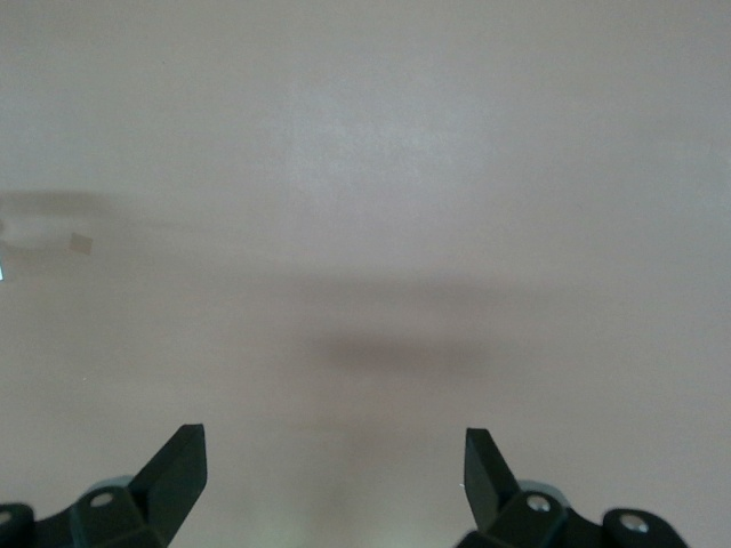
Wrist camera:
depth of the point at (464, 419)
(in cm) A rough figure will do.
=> 61 cm.
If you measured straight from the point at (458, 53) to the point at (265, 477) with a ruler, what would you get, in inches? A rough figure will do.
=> Straight line: 25 in.
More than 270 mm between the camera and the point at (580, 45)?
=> yep
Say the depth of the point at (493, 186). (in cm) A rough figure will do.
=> Estimated at 56 cm.
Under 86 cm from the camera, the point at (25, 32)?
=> yep
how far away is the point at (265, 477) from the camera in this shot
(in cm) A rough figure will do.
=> Maybe 64 cm.
